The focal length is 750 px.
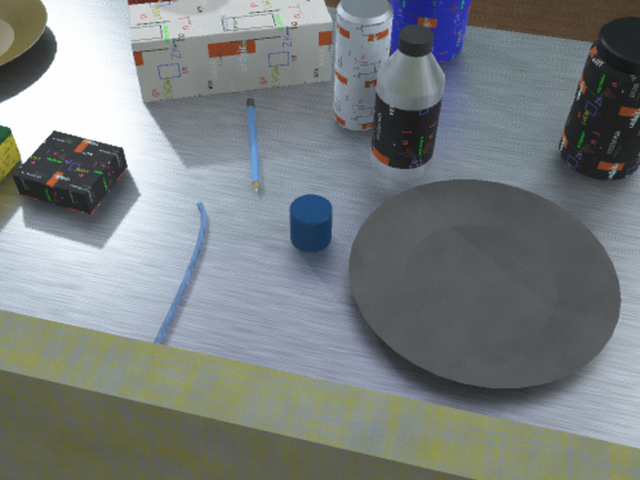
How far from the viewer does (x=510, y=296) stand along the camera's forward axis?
0.645 meters

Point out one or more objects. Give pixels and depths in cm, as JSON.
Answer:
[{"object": "cylinder", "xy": [311, 222], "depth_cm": 65.2}]

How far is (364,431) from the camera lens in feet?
0.688

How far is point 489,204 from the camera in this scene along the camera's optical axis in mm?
708

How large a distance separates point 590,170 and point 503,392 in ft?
0.880

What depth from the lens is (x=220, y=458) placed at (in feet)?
0.757

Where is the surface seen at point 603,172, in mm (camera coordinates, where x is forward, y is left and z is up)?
(733, -274, 66)

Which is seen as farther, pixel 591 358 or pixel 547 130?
pixel 547 130

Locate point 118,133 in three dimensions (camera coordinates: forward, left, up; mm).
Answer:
(787, 212, 112)

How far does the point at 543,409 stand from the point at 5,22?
762mm

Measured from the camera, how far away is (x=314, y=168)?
0.755 meters

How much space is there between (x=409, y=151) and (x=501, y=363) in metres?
0.228

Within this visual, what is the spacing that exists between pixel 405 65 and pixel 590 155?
20.7 centimetres

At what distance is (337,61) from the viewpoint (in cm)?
74.3

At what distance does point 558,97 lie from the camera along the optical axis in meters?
0.836

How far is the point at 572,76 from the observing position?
86.2 cm
